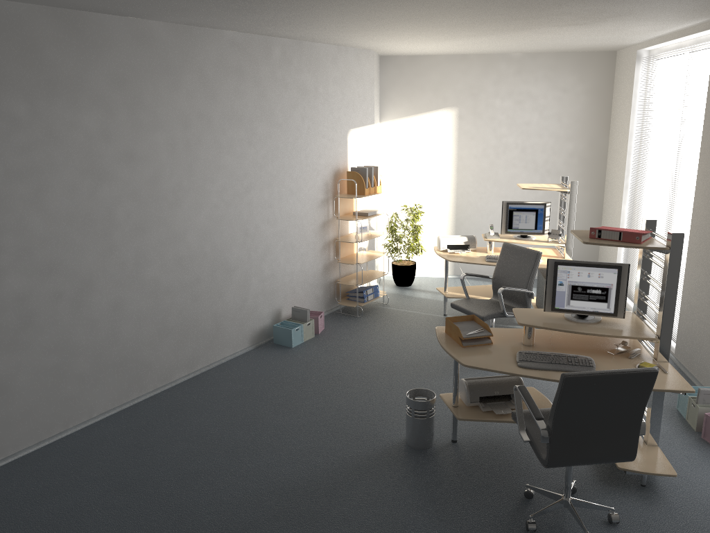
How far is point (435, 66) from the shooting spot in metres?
8.05

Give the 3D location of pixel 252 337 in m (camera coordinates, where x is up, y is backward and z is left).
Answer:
(-0.71, -6.16, 1.03)

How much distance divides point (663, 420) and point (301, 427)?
2.74 metres

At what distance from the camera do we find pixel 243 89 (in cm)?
562

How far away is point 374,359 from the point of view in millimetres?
5856

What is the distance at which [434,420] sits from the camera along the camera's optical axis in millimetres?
4301

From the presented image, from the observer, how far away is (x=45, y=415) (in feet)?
14.5

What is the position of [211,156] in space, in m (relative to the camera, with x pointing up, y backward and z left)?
(0.97, -5.41, 1.27)

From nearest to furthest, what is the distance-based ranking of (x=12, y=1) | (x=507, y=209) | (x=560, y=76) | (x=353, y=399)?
(x=12, y=1), (x=353, y=399), (x=507, y=209), (x=560, y=76)

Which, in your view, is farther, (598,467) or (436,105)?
(436,105)

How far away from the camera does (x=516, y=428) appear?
457cm

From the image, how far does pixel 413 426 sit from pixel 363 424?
20.4 inches

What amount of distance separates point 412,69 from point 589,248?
339 cm

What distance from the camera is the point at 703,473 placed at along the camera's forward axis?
3983mm

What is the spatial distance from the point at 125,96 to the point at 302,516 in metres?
3.25

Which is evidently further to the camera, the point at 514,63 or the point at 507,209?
the point at 514,63

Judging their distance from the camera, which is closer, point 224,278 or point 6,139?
point 6,139

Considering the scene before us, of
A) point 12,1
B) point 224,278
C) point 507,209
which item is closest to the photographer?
point 12,1

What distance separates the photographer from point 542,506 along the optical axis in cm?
367

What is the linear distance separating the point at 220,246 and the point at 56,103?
1.89m

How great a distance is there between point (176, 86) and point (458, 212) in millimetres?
4582

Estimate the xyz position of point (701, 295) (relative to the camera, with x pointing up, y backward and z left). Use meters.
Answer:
(-0.25, -5.24, -2.95)

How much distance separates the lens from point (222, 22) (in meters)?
4.89
